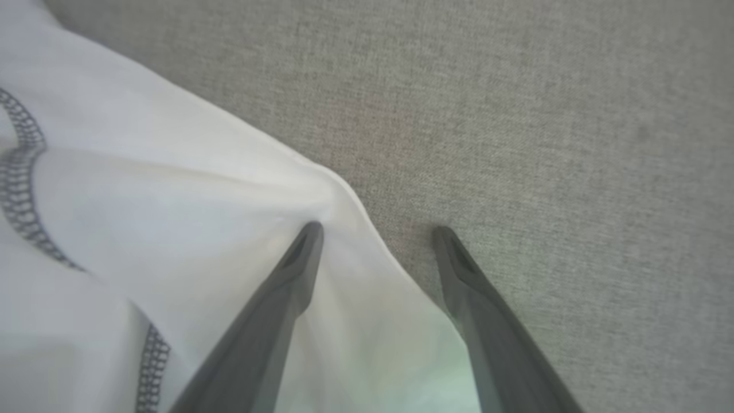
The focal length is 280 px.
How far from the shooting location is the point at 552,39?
10.0cm

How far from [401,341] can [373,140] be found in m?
0.069

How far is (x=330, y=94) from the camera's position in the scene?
96 mm

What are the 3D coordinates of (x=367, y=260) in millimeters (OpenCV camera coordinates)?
(0, 19, 100)

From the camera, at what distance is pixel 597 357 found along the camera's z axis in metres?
0.099

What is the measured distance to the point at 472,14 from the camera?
100 millimetres

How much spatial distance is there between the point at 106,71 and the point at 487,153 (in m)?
0.133

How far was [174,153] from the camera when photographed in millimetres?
99

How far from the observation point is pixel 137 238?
0.327ft

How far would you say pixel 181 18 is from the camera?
9.5cm

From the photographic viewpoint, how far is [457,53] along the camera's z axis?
0.324 ft

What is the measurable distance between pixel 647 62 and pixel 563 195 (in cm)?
6.2

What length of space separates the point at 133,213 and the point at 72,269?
0.031m

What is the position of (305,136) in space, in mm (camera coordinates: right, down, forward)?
(-21, -23, 95)

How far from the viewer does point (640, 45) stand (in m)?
0.102

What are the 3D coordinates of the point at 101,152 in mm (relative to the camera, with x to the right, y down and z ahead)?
(-95, -19, 98)

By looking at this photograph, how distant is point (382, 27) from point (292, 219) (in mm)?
75
